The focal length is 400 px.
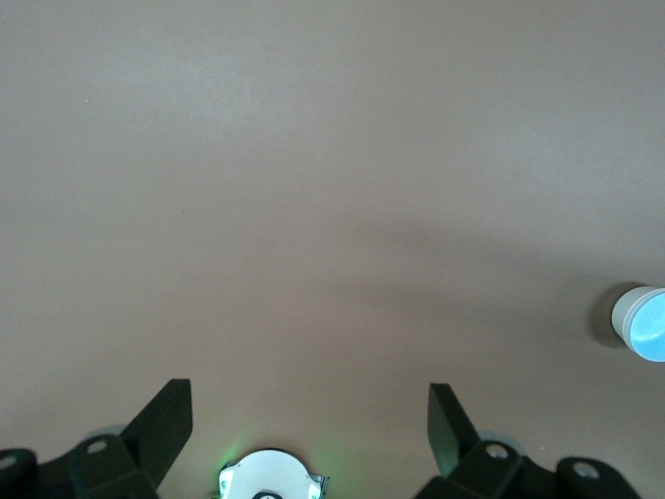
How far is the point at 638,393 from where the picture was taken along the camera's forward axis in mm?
716

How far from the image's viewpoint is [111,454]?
0.106 m

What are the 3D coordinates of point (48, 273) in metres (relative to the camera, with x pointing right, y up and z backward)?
(-0.465, -0.032, -0.646)

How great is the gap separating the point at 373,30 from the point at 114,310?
595 mm

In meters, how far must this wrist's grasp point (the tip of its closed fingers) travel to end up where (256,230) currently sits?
0.495

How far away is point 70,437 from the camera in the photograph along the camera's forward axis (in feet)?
2.357

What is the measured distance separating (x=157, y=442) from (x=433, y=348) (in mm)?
616

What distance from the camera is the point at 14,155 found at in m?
0.601

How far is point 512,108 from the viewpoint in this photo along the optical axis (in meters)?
0.598

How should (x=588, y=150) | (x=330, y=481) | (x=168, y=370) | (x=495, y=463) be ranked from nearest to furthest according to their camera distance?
(x=495, y=463), (x=588, y=150), (x=168, y=370), (x=330, y=481)

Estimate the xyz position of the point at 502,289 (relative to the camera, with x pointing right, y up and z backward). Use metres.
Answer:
(0.276, -0.059, -0.666)

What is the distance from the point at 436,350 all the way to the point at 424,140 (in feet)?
1.146

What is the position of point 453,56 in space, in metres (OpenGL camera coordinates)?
(0.171, 0.286, -0.579)

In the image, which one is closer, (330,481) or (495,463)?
(495,463)

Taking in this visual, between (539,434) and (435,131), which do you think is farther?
(539,434)

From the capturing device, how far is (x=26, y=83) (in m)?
0.578

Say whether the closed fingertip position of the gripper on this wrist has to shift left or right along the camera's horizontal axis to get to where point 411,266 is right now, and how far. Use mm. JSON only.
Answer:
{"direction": "right", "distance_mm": 134}

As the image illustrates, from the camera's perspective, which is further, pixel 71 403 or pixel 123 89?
pixel 71 403

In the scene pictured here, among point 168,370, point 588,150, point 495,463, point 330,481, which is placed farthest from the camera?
point 330,481

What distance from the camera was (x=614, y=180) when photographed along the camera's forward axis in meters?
0.626

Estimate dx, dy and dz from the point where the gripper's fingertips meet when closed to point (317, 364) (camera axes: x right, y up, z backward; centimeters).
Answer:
(-2.1, -12.7, -52.8)

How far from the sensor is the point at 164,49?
571 millimetres

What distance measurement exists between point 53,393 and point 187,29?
25.29 inches

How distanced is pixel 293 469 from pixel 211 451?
15.4 centimetres

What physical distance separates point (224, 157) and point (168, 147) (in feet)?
0.279

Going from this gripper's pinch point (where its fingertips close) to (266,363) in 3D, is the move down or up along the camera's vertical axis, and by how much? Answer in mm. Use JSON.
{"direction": "down", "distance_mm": 125}

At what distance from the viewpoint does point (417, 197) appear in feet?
2.057
